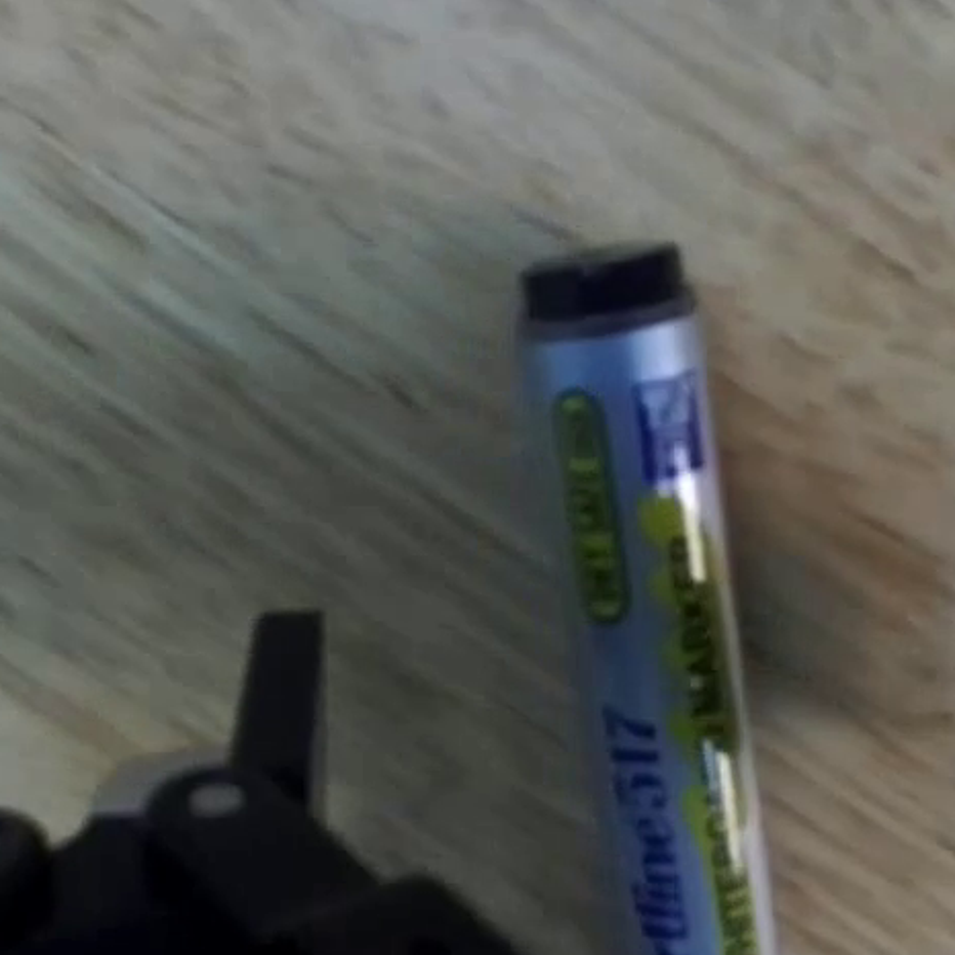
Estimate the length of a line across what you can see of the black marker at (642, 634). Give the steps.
Real size ≈ 1.6 cm
Edge pixels: (583, 643), (735, 621)
Size in the image = √((735 - 583)² + (643 - 621)²) = 154 px
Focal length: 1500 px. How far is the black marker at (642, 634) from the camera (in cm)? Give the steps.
Distance from the camera = focal length · real size / size in the image = 1500 · 1.6 / 154 = 15.6 cm
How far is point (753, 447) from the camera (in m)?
0.168
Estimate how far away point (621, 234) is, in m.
0.163
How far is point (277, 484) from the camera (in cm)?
17.2
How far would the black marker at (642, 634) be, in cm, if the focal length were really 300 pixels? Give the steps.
Distance from the camera = focal length · real size / size in the image = 300 · 1.6 / 154 = 3.1 cm
